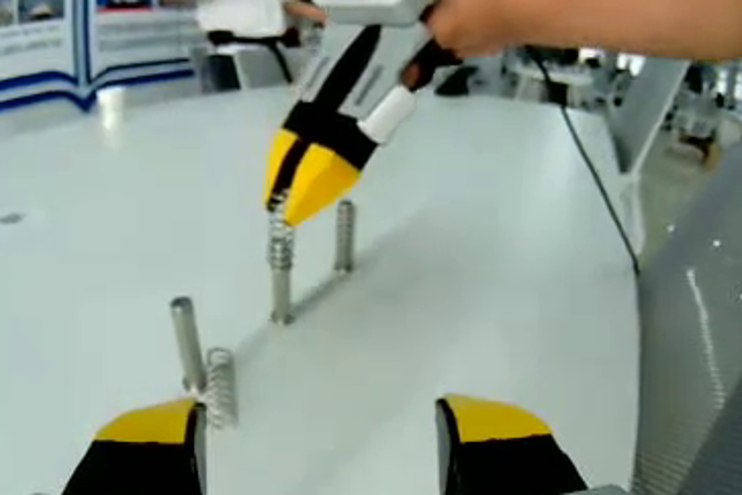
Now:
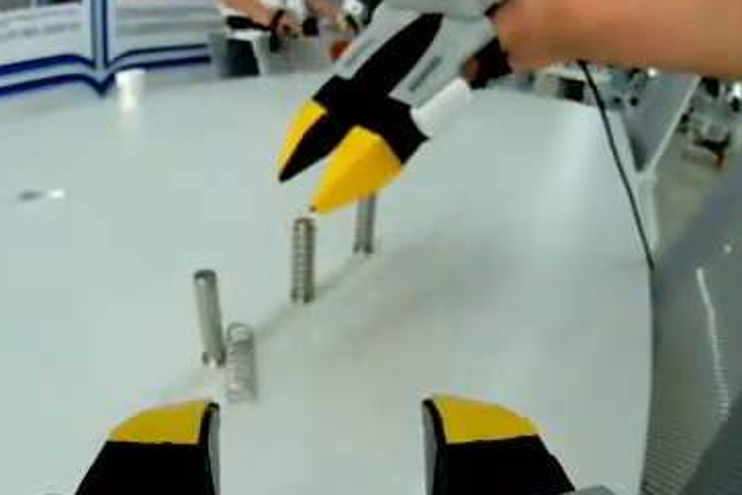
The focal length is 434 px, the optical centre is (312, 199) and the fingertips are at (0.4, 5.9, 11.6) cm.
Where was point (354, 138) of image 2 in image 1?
[312, 154]
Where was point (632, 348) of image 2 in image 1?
[619, 355]
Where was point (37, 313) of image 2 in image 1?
[21, 339]
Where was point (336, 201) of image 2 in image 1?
[304, 214]
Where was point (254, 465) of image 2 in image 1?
[240, 488]
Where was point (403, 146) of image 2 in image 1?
[357, 155]
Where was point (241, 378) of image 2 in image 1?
[223, 404]
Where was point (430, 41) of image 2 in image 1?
[371, 53]
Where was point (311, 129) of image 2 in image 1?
[283, 153]
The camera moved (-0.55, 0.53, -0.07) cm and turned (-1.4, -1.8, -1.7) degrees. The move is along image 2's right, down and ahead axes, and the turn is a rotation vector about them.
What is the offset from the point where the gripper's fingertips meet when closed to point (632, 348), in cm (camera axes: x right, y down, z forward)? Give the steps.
In image 1: (619, 355)
Lens distortion: too large to triangulate
Estimated depth ≈ 22.4 cm
Right of the camera ≈ 21.9 cm
Down from the camera ≈ 10.2 cm
Offset = (right, down, depth) - fingertips = (21.9, 10.2, 22.4) - (0.4, 5.9, 11.6) = (21.5, 4.3, 10.8) cm
Between the fingers? no
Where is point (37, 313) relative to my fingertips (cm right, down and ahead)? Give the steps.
In image 1: (21, 339)
Lens distortion: too large to triangulate
Estimated depth ≈ 24.9 cm
Right of the camera ≈ -19.0 cm
Down from the camera ≈ 8.0 cm
Offset = (right, down, depth) - fingertips = (-19.0, 8.0, 24.9) - (0.4, 5.9, 11.6) = (-19.4, 2.1, 13.3) cm
Between the fingers? no
